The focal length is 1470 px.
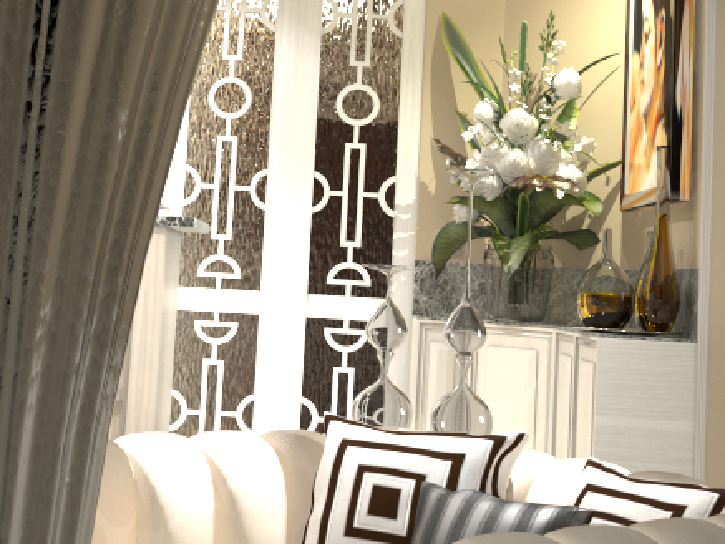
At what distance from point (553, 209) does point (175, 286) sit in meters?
1.32

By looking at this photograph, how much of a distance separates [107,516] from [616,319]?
6.80ft

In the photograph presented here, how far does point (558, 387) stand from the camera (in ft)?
13.2

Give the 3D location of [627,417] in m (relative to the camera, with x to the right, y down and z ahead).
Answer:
(0.61, 0.33, 3.49)

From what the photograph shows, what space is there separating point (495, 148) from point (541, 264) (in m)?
0.35

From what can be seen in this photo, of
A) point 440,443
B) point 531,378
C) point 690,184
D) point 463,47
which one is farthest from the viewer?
point 463,47

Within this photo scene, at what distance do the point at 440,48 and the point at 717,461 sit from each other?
1.66m

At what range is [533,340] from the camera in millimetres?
4172

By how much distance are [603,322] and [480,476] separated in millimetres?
1823

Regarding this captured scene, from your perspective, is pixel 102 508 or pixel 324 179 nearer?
pixel 102 508

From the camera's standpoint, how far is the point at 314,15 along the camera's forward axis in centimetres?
456

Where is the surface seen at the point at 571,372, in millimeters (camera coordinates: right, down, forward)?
(535, 253, 3863)

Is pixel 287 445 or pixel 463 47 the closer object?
pixel 287 445

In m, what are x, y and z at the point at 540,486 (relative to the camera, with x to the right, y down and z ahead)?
(0.22, 0.26, 1.87)

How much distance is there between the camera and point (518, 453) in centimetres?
189

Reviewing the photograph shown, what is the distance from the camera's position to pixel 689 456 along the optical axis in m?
3.49

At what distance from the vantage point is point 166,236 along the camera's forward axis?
3.05 meters

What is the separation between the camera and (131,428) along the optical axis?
3.01 meters

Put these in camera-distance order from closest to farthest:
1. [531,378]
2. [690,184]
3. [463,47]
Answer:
[690,184], [531,378], [463,47]

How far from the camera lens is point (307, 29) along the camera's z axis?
4563 mm

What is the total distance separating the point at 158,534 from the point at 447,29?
297 centimetres

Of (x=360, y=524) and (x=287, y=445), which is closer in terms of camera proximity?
(x=360, y=524)

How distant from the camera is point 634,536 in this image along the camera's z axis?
1.34 meters
